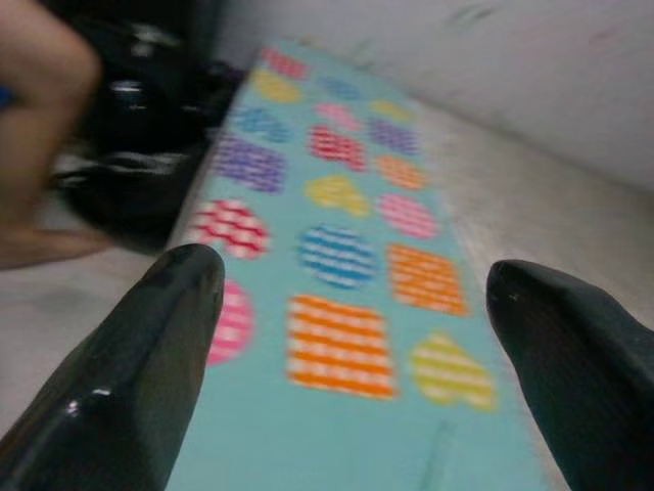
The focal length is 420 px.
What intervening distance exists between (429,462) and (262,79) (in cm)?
87.0

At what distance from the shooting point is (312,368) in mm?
477

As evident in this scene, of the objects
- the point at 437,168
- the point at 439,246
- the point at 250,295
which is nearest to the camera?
the point at 250,295

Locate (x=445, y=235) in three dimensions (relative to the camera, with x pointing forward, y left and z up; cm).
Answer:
(81.6, -22.3, 1.7)

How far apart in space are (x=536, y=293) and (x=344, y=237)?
0.605 m

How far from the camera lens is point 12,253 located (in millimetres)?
832

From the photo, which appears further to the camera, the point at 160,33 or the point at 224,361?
the point at 160,33

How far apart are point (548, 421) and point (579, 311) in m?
0.023

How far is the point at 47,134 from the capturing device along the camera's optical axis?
77.7 centimetres

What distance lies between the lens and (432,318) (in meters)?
0.623

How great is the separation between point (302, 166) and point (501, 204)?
1.754ft

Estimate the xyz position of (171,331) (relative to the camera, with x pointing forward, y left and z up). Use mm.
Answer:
(68, 26, -14)

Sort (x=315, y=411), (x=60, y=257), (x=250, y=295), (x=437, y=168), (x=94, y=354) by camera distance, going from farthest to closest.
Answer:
(x=437, y=168), (x=60, y=257), (x=250, y=295), (x=315, y=411), (x=94, y=354)

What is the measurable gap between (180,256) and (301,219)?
0.592m

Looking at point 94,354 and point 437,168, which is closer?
point 94,354

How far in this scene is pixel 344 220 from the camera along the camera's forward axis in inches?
28.41

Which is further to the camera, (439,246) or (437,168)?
(437,168)

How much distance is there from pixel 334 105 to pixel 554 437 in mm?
1052

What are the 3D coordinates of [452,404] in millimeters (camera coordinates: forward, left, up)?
(518, -151, -200)

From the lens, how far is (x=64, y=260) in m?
0.909

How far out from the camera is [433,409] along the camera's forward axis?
0.501 m

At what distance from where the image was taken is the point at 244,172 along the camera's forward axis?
2.324 ft

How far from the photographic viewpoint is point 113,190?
933 mm
